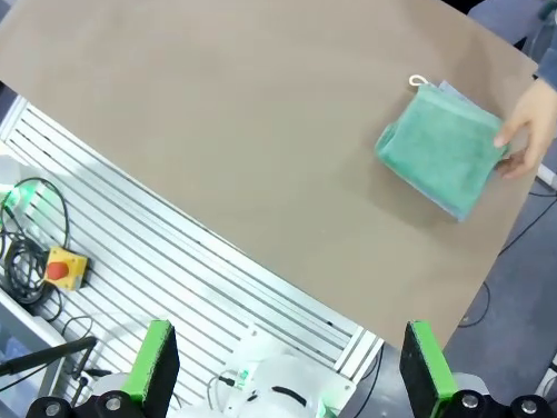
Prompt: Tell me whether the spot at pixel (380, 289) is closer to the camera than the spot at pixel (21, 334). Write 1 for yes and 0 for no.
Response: 1

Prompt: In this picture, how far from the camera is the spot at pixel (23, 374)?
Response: 72.7 centimetres

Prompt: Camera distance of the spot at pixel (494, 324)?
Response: 140.8 centimetres

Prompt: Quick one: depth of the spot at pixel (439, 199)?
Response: 57.4 centimetres

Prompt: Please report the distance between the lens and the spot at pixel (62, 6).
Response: 74.2 centimetres

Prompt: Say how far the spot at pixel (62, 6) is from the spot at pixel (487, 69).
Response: 90.5 centimetres

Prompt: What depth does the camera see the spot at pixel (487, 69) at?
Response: 64.7 centimetres

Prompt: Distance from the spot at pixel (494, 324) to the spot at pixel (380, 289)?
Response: 110.6 centimetres

